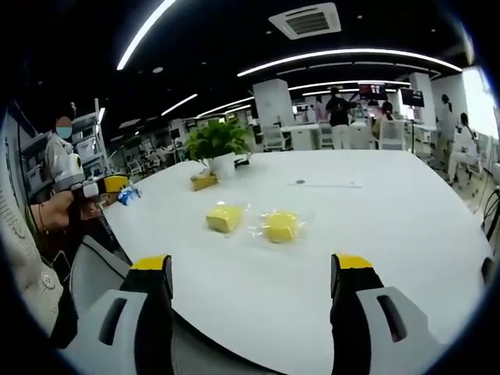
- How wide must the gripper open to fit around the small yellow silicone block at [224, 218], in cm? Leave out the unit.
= 10.0
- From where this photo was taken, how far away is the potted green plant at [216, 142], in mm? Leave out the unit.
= 774
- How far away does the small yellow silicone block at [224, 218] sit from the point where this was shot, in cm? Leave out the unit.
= 42.9
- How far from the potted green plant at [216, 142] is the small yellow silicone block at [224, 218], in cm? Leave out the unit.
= 46.5
